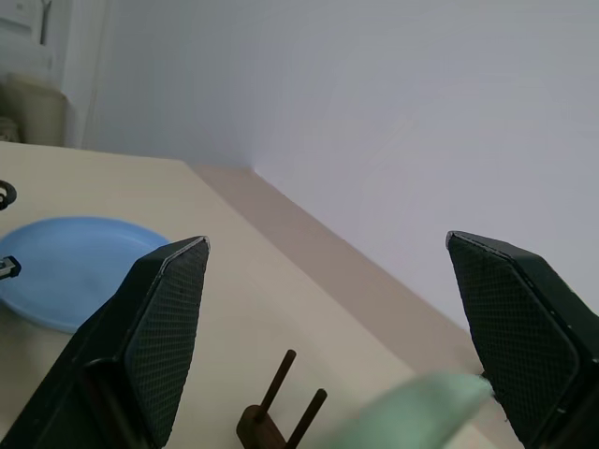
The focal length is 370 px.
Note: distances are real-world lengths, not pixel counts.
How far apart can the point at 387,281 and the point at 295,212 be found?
261 millimetres

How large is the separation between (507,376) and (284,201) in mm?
810

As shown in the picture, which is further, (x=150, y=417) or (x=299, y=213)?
(x=299, y=213)

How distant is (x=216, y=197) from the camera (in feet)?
2.460

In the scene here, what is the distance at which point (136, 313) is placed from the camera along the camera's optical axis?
0.062m

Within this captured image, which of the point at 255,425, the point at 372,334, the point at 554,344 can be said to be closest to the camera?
the point at 554,344

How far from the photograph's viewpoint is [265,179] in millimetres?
917

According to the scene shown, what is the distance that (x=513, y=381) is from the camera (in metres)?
0.073

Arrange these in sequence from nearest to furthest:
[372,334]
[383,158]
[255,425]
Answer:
[255,425], [372,334], [383,158]

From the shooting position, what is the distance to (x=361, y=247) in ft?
2.504

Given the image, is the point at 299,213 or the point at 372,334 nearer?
the point at 372,334

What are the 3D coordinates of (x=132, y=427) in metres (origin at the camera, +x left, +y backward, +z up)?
(0.028, -0.063, -0.035)

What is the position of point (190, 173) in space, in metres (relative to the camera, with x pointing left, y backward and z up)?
(0.232, -0.819, 0.111)

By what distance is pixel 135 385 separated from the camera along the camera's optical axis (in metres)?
0.060

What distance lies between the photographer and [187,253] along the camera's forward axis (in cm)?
8.6

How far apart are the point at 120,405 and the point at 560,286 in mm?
80

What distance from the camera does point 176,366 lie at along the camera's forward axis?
0.251ft

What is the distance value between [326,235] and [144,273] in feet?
2.347

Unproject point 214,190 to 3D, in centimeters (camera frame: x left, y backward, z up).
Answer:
(17.0, -78.3, 7.1)

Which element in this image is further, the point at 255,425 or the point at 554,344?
the point at 255,425

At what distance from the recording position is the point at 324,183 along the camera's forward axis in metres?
0.810
